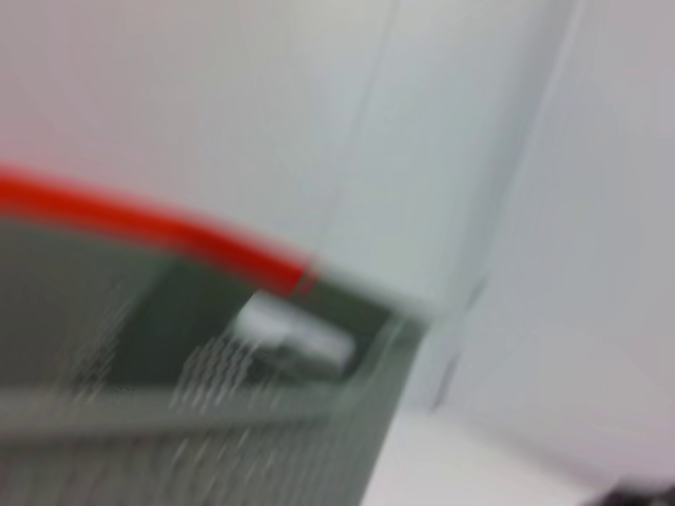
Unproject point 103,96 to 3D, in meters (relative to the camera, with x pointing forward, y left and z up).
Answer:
(0.464, 0.163, 0.115)

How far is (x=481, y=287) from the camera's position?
99.4 cm

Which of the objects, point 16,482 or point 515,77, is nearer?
point 16,482

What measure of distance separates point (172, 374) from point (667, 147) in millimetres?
731

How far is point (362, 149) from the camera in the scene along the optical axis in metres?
0.699

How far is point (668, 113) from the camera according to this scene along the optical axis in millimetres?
879

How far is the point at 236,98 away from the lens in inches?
21.78

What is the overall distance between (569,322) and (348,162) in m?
0.438

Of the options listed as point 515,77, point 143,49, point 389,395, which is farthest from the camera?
point 515,77

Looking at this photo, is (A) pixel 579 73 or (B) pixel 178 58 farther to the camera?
(A) pixel 579 73

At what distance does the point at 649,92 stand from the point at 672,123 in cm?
5.6

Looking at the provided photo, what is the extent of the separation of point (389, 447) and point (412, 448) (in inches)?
1.57

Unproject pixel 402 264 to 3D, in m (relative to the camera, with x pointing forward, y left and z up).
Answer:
(0.827, -0.092, -0.009)

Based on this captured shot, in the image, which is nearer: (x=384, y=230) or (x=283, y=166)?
(x=283, y=166)

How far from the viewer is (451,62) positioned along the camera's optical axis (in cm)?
78.0

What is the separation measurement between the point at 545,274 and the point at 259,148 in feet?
1.753

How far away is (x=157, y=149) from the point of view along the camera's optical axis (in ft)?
1.675

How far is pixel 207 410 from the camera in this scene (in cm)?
23.4

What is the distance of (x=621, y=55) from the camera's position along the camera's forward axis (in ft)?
3.019

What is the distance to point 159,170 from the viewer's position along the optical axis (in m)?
0.517

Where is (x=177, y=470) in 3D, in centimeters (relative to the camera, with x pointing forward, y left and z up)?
(23.2, 5.5, -7.7)

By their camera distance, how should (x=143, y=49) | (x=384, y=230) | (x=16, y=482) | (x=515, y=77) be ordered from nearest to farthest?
1. (x=16, y=482)
2. (x=143, y=49)
3. (x=384, y=230)
4. (x=515, y=77)

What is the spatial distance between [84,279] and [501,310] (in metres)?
0.677
